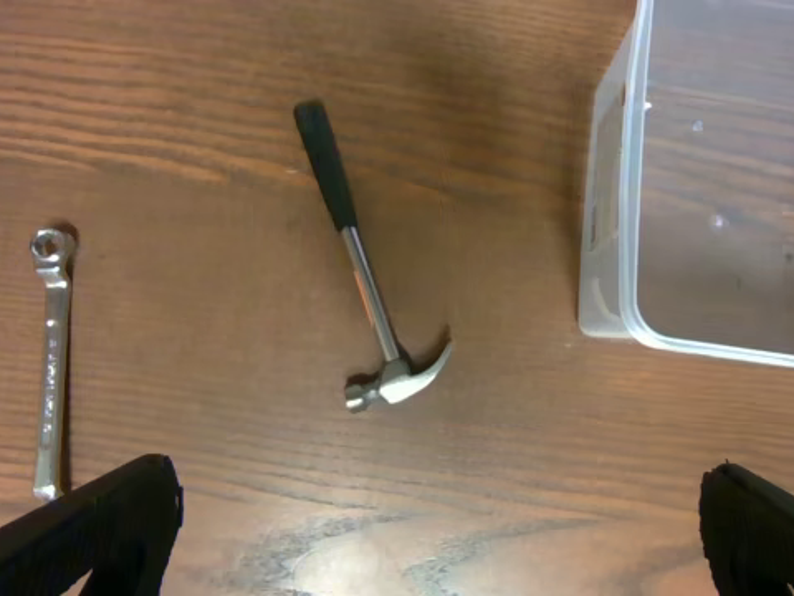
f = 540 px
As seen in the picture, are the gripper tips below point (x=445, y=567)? No.
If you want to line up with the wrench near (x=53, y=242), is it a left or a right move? That's left.
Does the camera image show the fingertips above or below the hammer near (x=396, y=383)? The fingertips appear below the hammer near (x=396, y=383) in the camera image.
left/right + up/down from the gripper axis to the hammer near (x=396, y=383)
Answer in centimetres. Move 2.5 cm left and 10.0 cm down.
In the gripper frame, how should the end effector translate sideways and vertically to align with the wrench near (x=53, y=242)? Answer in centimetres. It's 21.9 cm left and 3.2 cm down.
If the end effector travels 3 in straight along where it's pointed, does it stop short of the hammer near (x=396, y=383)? Yes.
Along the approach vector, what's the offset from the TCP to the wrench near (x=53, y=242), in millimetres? Looks like 212 mm.
